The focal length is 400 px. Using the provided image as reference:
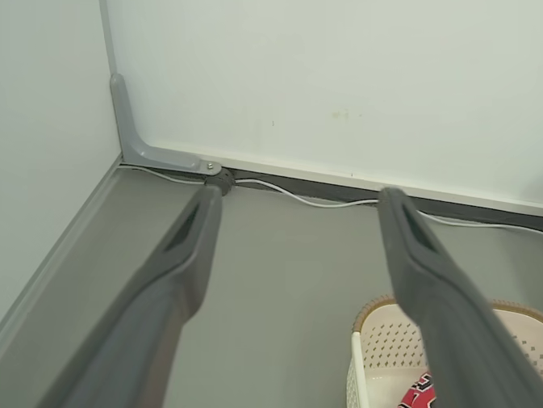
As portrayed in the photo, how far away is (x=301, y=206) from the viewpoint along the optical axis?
774mm

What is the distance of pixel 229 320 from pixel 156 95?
40.0 cm

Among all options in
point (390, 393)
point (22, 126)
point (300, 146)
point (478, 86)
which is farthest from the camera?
point (300, 146)

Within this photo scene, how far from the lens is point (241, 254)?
0.67m

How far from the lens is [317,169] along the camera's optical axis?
76.4 cm

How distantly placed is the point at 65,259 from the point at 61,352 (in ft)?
0.51

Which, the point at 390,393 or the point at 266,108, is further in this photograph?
the point at 266,108

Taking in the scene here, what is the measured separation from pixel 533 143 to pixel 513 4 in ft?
0.85

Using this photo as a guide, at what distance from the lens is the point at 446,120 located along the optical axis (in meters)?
0.67

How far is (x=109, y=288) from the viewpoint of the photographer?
601 mm

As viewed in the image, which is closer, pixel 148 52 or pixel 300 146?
pixel 148 52

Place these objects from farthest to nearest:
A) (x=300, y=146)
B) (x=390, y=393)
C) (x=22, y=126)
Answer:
(x=300, y=146), (x=390, y=393), (x=22, y=126)

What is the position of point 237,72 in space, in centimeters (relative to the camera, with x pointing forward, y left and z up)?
(65.1, 5.5, 21.9)

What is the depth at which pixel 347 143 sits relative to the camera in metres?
0.72

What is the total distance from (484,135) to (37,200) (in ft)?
2.32

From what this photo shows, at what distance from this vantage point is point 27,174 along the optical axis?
1.580 ft

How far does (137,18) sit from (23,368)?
20.21 inches

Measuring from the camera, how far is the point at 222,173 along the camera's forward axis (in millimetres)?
754

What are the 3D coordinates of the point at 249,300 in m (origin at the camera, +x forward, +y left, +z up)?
(0.606, 0.031, -0.146)

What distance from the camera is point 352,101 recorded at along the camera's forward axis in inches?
26.15

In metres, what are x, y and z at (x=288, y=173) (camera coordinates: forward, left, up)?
(0.765, -0.035, 0.059)

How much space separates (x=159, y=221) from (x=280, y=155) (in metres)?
0.25

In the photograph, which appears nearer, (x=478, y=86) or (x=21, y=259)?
(x=21, y=259)
